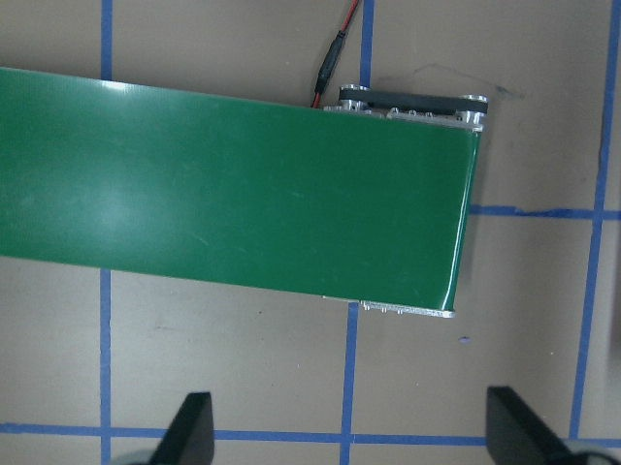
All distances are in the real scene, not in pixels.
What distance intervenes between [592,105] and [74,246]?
488mm

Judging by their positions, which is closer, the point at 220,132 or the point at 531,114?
the point at 220,132

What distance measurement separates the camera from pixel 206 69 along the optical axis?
0.419 metres

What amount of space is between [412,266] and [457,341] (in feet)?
0.433

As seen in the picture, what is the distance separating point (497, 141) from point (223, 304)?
311 mm

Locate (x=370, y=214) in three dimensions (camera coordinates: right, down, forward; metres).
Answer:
(0.044, -0.012, 0.368)

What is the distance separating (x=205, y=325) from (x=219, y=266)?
0.107 metres

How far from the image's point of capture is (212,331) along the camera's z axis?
0.447 meters

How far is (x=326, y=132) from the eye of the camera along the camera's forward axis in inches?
14.19

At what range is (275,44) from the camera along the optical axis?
418 mm

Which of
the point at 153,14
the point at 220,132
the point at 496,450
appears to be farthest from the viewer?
the point at 153,14

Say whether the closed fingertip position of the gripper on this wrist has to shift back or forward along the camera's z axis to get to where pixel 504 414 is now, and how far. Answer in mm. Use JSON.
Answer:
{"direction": "back", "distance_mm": 28}

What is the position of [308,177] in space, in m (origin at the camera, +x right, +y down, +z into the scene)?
(-0.007, -0.042, 0.364)

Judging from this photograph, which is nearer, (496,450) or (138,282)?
(496,450)

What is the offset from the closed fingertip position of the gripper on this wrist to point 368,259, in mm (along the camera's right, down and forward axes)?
(32, -36, 211)

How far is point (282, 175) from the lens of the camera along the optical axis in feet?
1.193

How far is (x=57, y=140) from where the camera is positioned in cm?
35.9

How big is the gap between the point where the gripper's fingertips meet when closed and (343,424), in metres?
0.332

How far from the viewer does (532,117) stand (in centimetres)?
43.2

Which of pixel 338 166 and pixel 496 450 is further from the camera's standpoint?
pixel 338 166

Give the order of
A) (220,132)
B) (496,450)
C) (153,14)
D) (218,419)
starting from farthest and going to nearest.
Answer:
(218,419), (153,14), (220,132), (496,450)

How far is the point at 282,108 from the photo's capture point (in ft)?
1.174

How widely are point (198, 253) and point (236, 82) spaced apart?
0.168 metres

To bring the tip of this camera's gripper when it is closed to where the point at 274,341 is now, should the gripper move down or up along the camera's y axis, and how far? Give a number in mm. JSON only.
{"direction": "down", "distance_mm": 52}

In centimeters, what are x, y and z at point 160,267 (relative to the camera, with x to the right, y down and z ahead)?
(-12.7, 3.1, 36.7)

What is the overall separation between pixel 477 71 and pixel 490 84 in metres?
0.018

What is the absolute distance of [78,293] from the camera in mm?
439
